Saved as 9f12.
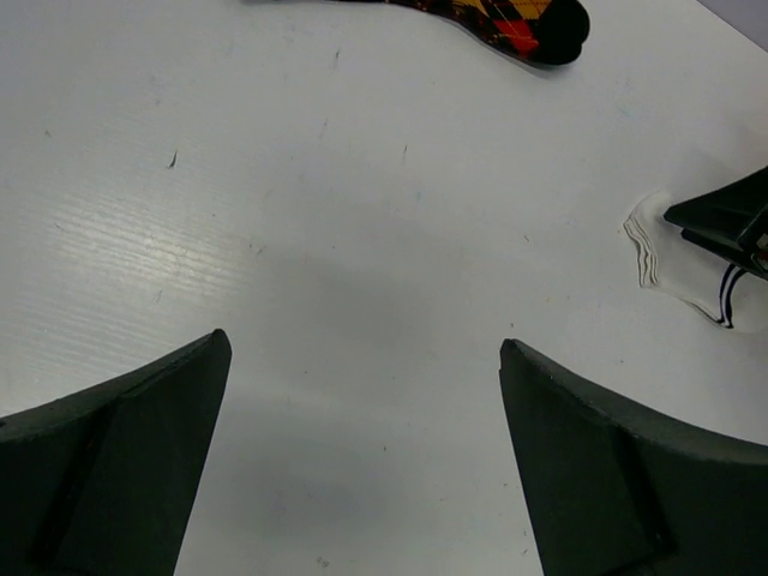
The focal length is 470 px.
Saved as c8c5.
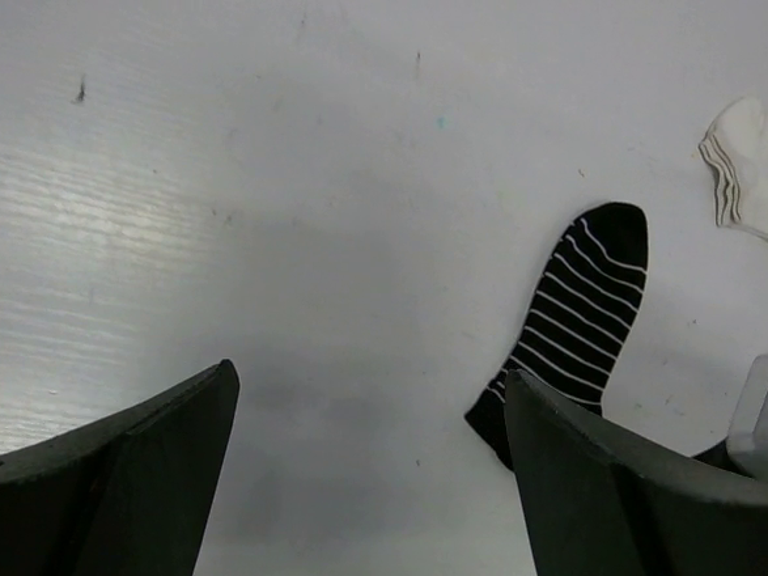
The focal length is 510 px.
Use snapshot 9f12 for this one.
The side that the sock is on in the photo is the right.
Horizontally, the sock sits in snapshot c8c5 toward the right.
